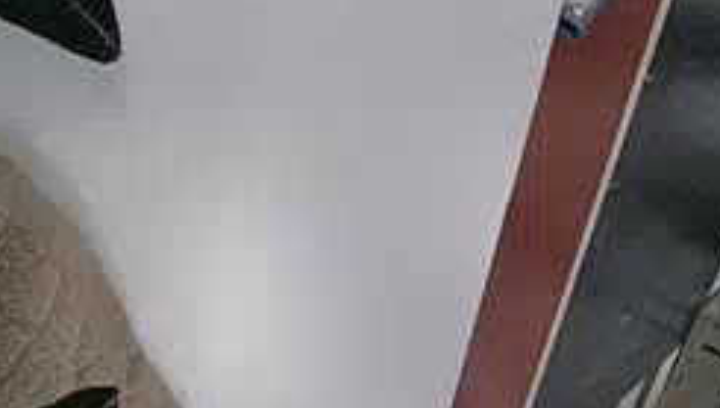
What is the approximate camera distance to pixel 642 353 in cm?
506.6

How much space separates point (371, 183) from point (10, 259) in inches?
8.04

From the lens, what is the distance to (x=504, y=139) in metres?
0.47

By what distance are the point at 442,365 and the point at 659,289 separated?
183.58 inches

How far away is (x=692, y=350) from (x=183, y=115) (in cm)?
706.6

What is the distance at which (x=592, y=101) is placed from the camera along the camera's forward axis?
2.52 metres

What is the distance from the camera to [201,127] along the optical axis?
0.963 feet

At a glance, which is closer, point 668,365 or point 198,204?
point 198,204

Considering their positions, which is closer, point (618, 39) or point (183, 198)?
point (183, 198)

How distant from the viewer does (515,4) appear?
1.362 feet

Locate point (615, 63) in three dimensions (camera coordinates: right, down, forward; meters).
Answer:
(1.024, -0.564, 2.538)

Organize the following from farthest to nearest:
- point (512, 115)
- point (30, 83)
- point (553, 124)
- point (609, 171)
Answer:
1. point (609, 171)
2. point (553, 124)
3. point (512, 115)
4. point (30, 83)

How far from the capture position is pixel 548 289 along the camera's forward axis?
9.714ft

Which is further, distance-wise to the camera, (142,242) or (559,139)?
(559,139)

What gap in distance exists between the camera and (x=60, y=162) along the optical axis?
0.25 meters

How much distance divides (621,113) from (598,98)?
308mm

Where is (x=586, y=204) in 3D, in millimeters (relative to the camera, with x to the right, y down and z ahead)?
(1037, 1, 2895)

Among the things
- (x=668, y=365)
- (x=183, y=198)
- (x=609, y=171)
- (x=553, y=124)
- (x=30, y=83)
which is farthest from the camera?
(x=668, y=365)

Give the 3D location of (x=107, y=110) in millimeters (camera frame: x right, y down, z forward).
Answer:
(-102, -38, 260)

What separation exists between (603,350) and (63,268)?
14.290 feet

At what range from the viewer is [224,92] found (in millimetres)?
294

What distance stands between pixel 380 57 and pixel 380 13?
0.02m

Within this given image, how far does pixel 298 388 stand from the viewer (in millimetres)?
416
